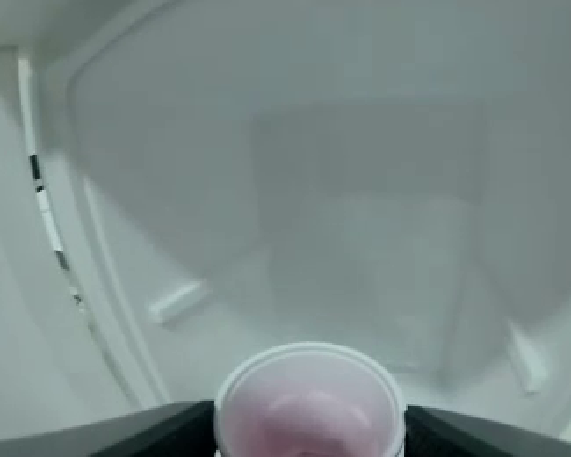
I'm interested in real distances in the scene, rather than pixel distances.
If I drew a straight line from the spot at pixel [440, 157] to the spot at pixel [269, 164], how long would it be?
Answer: approx 177 mm
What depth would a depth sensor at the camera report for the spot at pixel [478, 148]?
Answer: Roughly 219 mm from the viewpoint.
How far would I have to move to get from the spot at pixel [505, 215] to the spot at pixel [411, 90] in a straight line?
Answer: My estimate is 156 mm.
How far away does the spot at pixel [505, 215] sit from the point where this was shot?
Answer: 224 mm or so.
